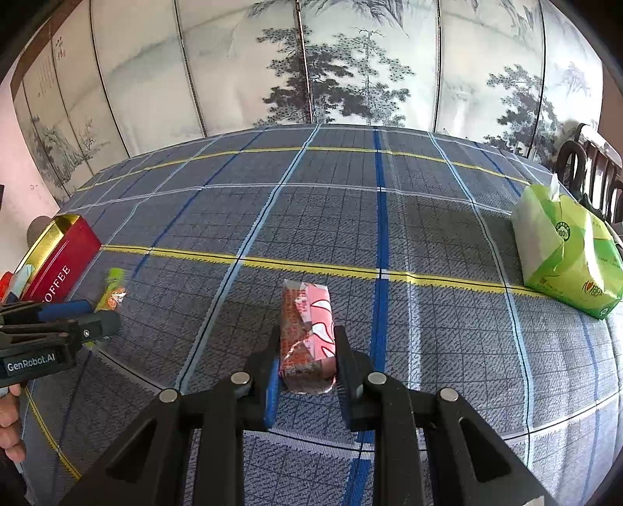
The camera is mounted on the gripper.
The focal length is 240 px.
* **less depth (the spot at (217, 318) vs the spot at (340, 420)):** The spot at (340, 420).
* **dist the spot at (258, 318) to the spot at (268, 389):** 7.1 centimeters.
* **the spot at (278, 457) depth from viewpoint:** 8.8 centimeters.
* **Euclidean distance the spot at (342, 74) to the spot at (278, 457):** 93.9 centimeters.
